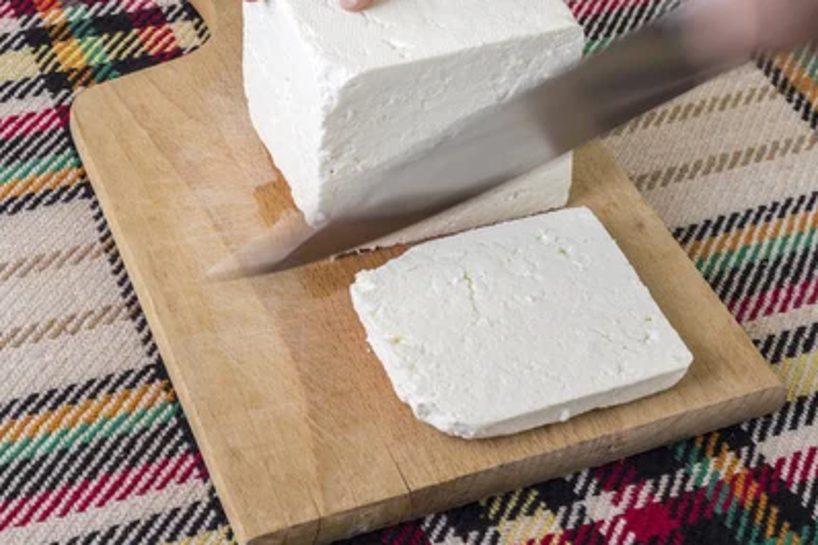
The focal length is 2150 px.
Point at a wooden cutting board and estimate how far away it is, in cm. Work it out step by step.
Position in the image: (307, 330)
Endpoints: (72, 132), (609, 459)
Span in pixels = √((609 - 72)² + (459 - 132)²) = 629 px
Physical span ≈ 22.0 cm
Depth = focal length · physical span / span in pixels = 2150 · 22.0 / 629 = 75.2 cm
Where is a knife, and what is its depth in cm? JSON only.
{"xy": [506, 140], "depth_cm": 73.9}
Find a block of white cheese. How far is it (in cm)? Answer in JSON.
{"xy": [403, 56], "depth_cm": 74.1}
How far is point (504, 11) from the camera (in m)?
0.760
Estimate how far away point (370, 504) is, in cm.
70.9
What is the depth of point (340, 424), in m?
0.729
